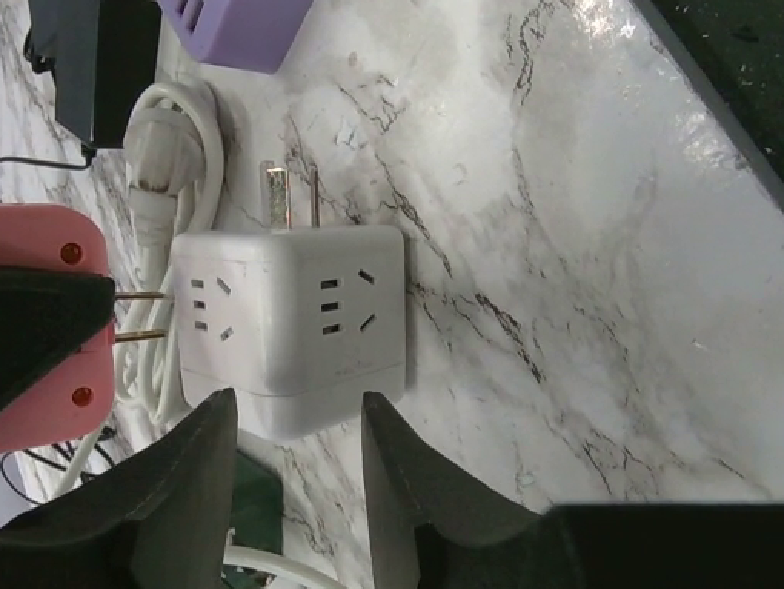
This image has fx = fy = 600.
Operator: What is the lateral distance, with direction, from the gripper tips to the purple power strip? Report lengths in cm.
Robot: Left 2.3 centimeters
Operator: Distance the end effector must still advance to draw even with the purple power strip? Report lengths in cm.
Robot: 12.2 centimeters
Operator: 4 centimeters forward along the gripper axis — would that still leave it short of the white cube-shaped socket adapter? Return a boolean.
Robot: False
Operator: Sideways distance, fingertips to the white cube-shaped socket adapter? Report lengths in cm.
Robot: Left 0.2 centimeters
